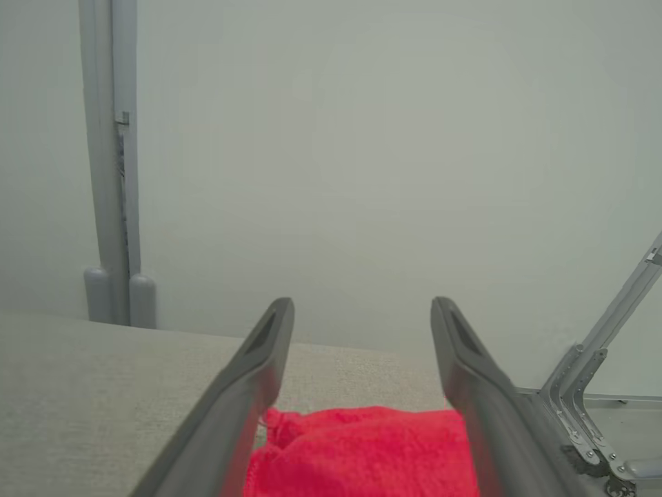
Work out how far the table at <53, 387> is from the camera's viewpoint. Report lengths in m. Roughly is fine. 0.24
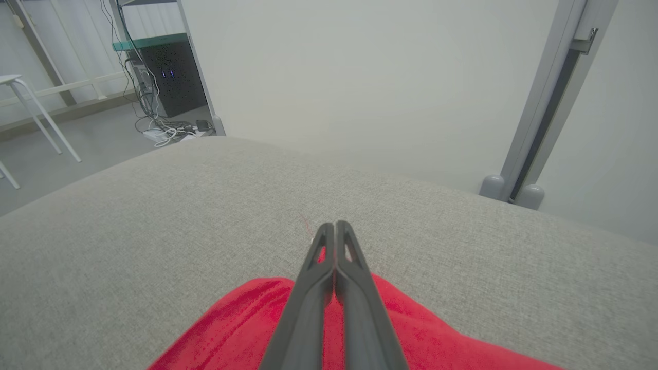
Work out how far pixel <226, 67> is from the camera's viewpoint. Report lengths in m. Roughly is fine. 0.79
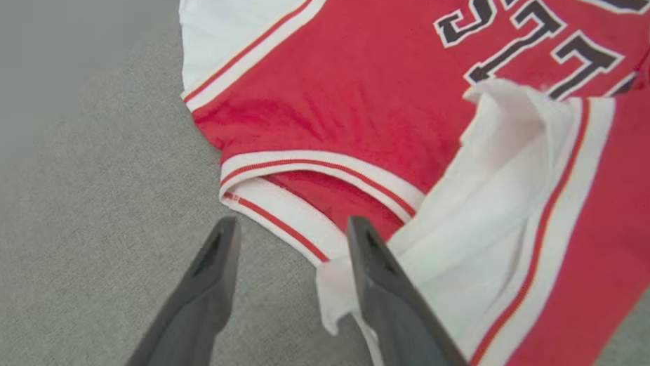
Work out how far the sleeve at <485, 213> is from the camera's viewpoint. Report lengths in m. Roughly is fine. 0.14
